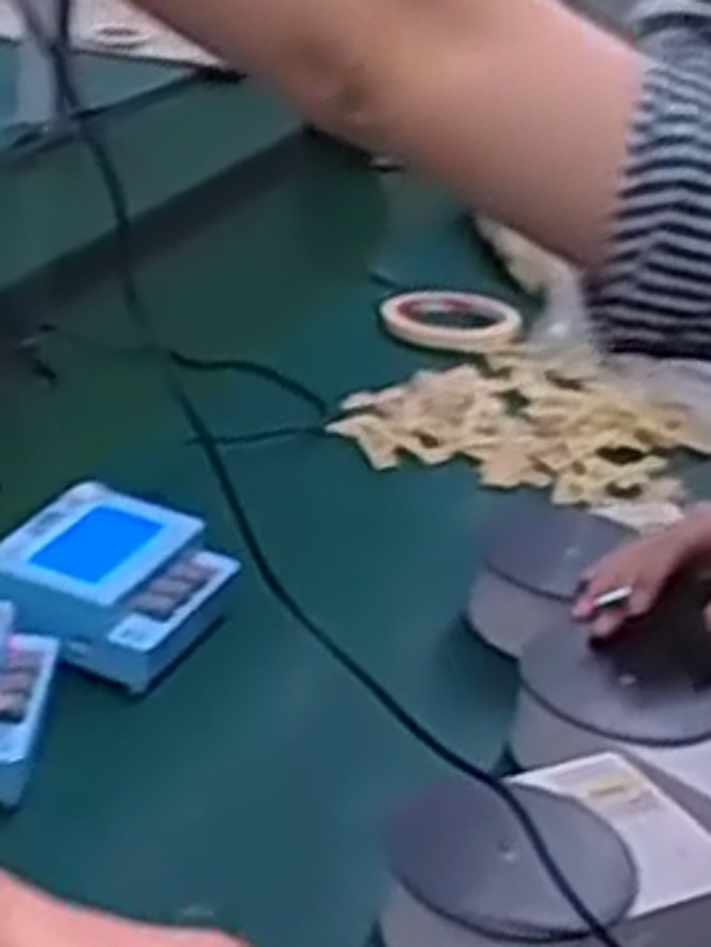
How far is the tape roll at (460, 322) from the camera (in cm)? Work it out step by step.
Edges: (379, 318), (522, 327)
Physical span ≈ 10.6 cm
Span in pixels = sqrt((522 - 379)^2 + (327 - 318)^2) = 143 px
Focal length ≈ 1740 px
Depth = focal length * physical span / span in pixels = 1740 * 10.6 / 143 = 129.0 cm
